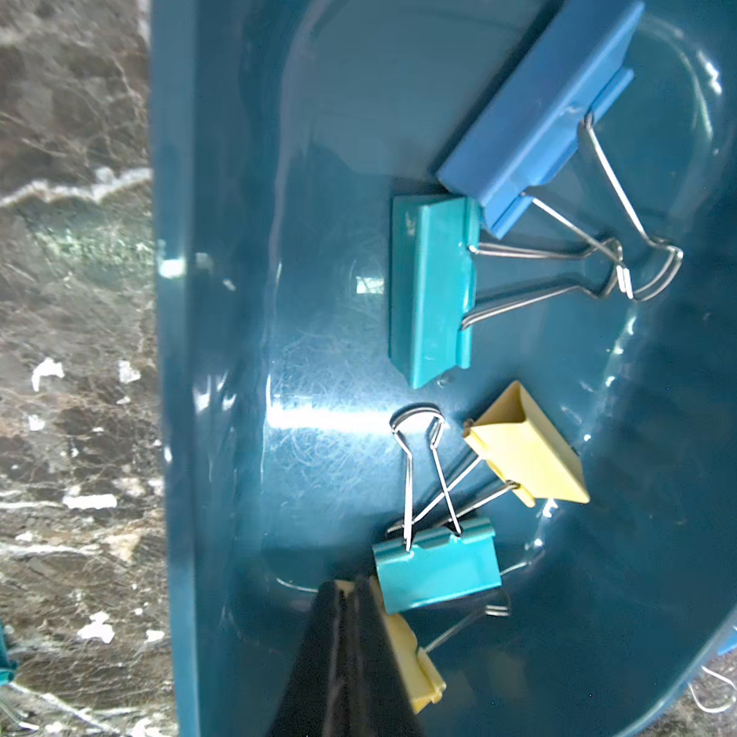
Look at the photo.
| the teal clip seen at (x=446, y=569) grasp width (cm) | 3 |
